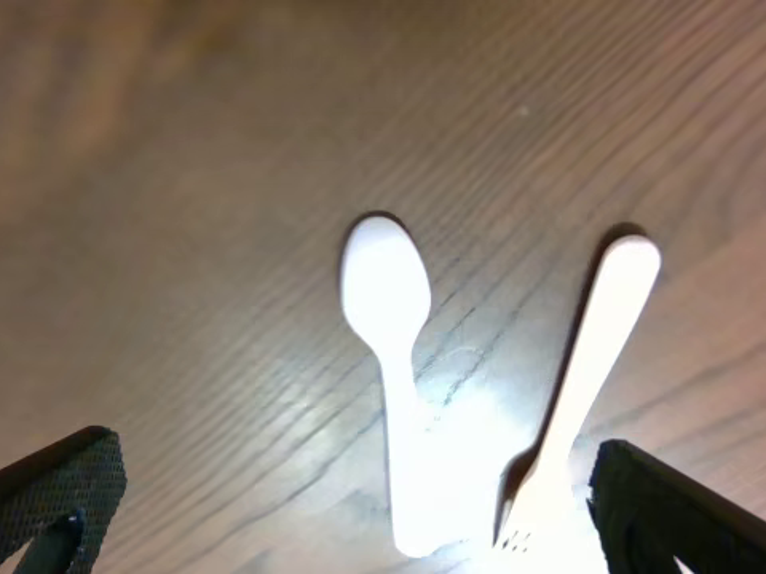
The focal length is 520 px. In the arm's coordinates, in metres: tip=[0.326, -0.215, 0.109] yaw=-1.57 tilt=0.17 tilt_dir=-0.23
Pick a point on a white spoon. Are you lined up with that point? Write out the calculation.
White spoon: at (383, 278)
Going straight down, the gripper lands at: (343, 298)
Error right in the image: about 0.015 m
Error up in the image: about 0.008 m
Image right, in the arm's axes = (cos(yaw), sin(yaw)) = (cos(-1.57), sin(-1.57)) = (0.001, -1.000)
Image up, in the arm's axes = (-sin(yaw), cos(yaw)) = (1.000, 0.001)
Move = error right * image right + error up * image up = 0.015 * (0.001, -1.000) + 0.008 * (1.000, 0.001) = (0.008, -0.015) m
New position = tip + move = (0.326, -0.215) + (0.008, -0.015) = (0.334, -0.230) m
Distance to move = sqrt(0.008^2 + (-0.015)^2) = 0.017 m
Lined up (within 0.02 m)? 0.017 < 0.02, so yes
